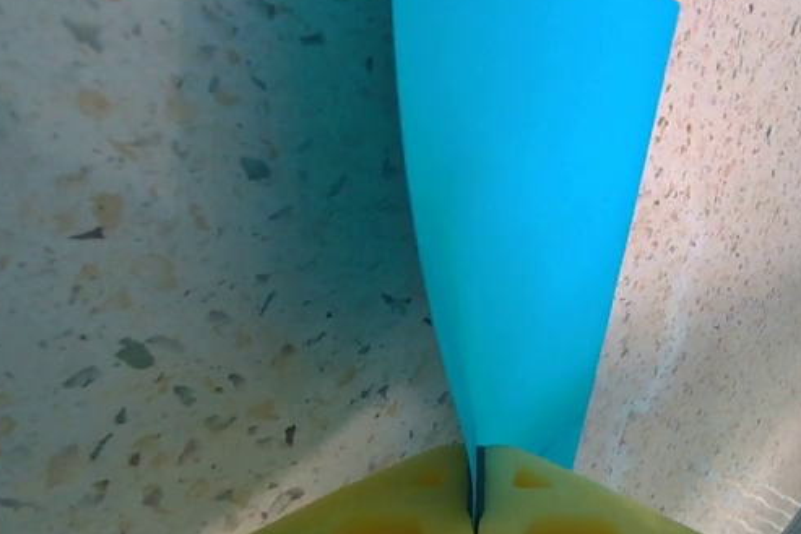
end effector lateral offset to the teal-blue paper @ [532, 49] (cm; count right as positive) = 0.8
sensor-to-teal-blue paper distance (cm) = 10.6
required vertical fingertip shift to the teal-blue paper, wrist frame (cm; count up as positive) = 5.4
